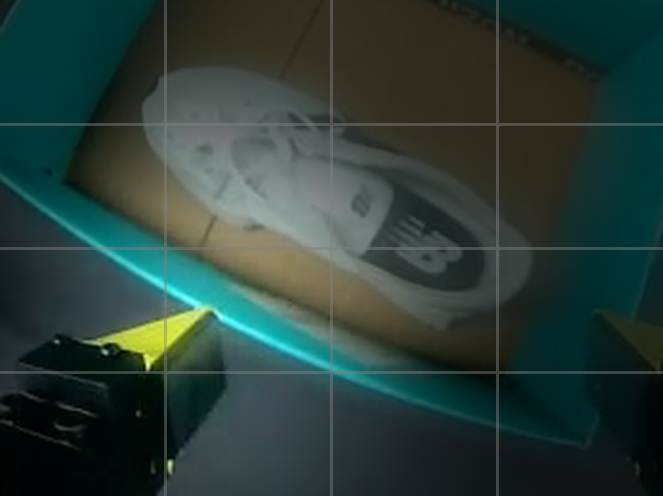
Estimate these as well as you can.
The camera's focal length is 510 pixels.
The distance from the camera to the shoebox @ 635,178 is 28.0 cm.
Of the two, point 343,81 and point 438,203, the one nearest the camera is point 438,203.
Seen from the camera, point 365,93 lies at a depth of 39.7 cm.
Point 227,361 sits 38.9 cm from the camera.
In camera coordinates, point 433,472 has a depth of 38.9 cm.
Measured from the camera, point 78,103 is 37.1 cm away.
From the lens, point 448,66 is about 39.4 cm away.
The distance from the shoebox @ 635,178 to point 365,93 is 21.9 cm.
